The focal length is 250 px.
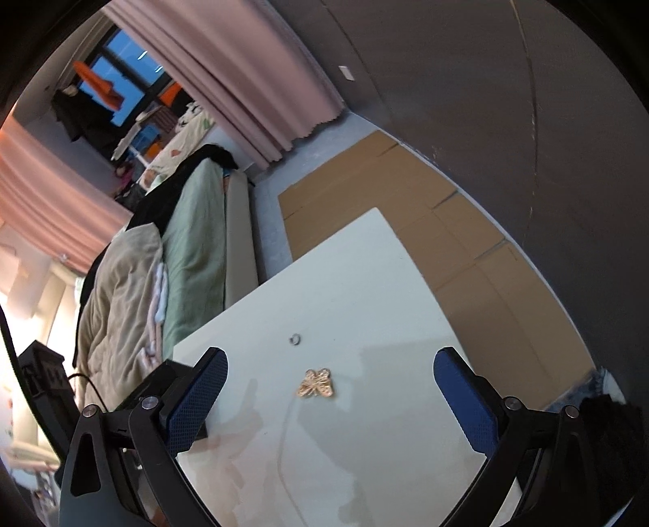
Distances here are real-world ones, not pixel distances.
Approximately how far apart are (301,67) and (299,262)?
1387mm

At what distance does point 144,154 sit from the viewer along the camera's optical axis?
136.8 centimetres

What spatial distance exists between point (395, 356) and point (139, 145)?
8.536ft

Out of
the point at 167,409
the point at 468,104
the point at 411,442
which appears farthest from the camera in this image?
the point at 468,104

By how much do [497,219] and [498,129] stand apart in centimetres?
32.8

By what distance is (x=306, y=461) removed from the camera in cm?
19.6

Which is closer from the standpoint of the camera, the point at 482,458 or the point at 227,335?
the point at 482,458

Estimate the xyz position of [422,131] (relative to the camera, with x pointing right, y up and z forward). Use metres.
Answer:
(0.336, 0.524, 0.733)

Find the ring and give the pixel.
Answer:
(295, 339)

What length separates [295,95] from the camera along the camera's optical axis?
3.936 feet

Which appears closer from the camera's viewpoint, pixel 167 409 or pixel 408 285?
pixel 167 409

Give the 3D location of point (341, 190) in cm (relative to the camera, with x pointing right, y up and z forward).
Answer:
(6.1, 39.5, 106.6)

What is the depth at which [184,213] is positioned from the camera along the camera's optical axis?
0.780m

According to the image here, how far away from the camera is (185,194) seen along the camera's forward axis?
0.910 meters

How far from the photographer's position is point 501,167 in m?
0.443

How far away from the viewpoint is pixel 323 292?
0.278 m

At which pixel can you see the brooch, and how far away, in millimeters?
(315,383), 229 millimeters

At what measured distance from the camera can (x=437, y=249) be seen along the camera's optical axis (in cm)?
70.3

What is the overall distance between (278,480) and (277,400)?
0.094 m
